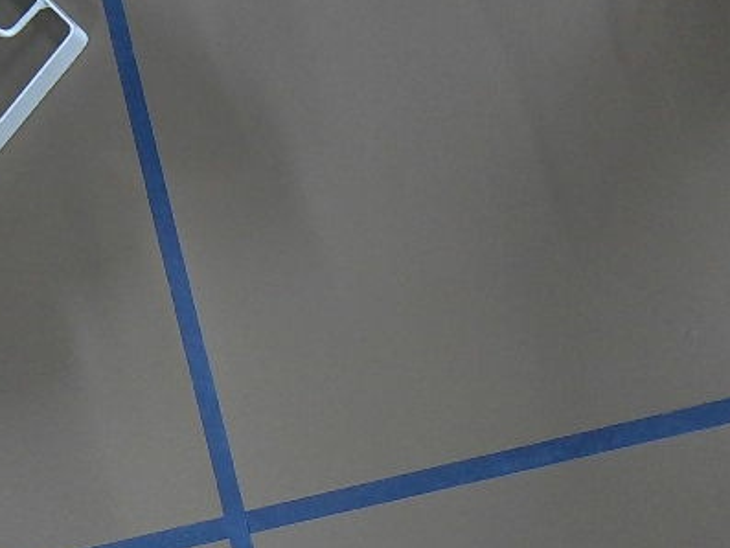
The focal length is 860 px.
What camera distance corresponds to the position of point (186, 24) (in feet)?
1.298

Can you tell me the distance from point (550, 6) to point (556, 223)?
0.091 meters

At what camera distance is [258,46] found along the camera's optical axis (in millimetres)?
389

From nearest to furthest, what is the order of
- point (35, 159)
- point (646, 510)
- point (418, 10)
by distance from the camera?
point (646, 510) < point (418, 10) < point (35, 159)

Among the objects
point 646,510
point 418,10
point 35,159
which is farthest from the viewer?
point 35,159

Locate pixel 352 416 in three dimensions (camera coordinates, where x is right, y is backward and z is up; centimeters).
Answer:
(-0.6, -36.7, -6.2)

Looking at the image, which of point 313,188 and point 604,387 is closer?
point 604,387

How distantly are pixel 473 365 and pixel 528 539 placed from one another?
0.075 m

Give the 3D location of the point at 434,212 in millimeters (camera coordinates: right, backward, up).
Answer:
(30, -368, 26)

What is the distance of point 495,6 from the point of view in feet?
1.217

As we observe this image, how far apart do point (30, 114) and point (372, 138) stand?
167 millimetres

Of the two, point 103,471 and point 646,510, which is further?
point 103,471

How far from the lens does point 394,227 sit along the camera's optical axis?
37.1cm

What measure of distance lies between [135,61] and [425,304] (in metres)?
0.177

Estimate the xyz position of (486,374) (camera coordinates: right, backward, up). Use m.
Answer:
(0.051, -0.359, -0.042)

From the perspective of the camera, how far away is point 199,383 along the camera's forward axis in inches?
14.97

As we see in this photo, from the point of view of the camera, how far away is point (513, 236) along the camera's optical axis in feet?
1.186

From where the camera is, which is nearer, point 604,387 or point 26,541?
point 604,387

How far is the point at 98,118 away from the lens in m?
0.400

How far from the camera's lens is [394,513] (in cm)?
36.1

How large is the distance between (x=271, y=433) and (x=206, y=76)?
164mm

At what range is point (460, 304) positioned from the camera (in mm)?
363

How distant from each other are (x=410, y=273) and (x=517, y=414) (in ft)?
0.243
